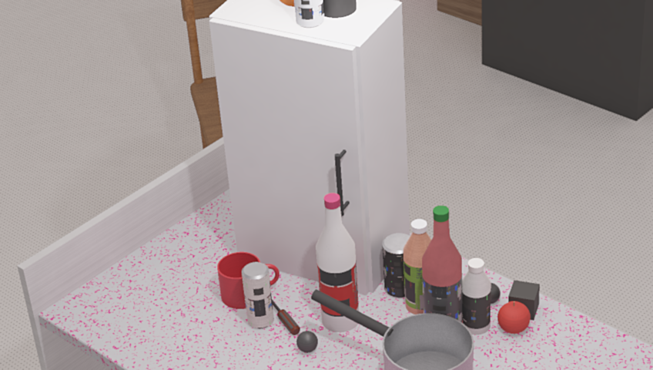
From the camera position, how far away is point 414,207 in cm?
458.6

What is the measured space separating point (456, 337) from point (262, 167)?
1.689ft

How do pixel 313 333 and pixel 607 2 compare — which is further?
pixel 607 2

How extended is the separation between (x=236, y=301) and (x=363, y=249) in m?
0.282

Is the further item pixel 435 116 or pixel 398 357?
pixel 435 116

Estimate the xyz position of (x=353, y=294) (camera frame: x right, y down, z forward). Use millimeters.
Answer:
(54, 215, 2848)

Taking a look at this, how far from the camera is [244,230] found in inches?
119.48

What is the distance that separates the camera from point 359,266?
2.934 m

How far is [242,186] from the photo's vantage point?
2.966 m

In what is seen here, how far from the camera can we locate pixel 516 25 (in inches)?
199.80

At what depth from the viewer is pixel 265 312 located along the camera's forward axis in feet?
9.457

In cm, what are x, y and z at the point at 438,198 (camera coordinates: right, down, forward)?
(35.6, 4.3, 461.9)

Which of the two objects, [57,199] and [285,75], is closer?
[285,75]

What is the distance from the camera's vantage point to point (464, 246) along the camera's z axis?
14.463 ft

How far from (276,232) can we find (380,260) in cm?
22.0

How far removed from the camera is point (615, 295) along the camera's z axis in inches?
164.41

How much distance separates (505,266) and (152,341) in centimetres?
167.0
